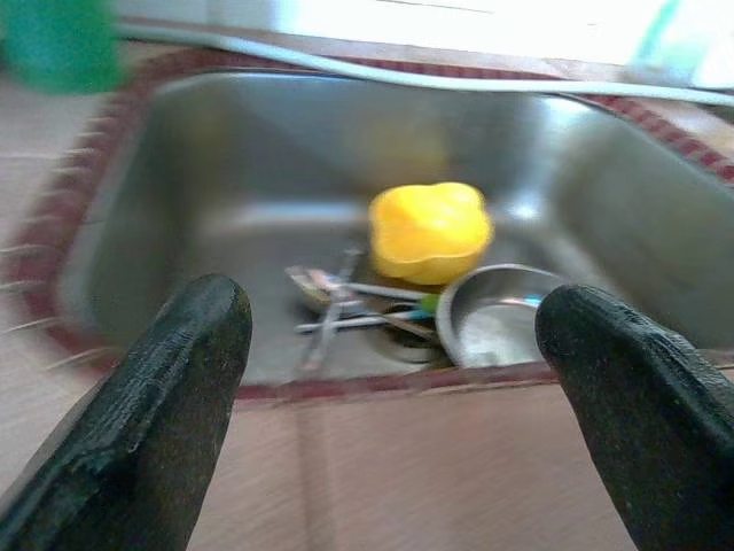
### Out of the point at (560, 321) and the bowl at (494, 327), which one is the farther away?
The bowl at (494, 327), I'd say.

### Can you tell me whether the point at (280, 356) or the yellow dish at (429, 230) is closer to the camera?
The point at (280, 356) is nearer.

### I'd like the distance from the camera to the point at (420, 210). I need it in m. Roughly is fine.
The depth is 0.42 meters.

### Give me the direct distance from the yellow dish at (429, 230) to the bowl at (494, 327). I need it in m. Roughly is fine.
Looks like 0.10 meters.

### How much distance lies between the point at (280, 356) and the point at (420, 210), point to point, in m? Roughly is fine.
Best guess: 0.18 meters.

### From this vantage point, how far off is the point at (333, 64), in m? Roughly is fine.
0.38 meters.

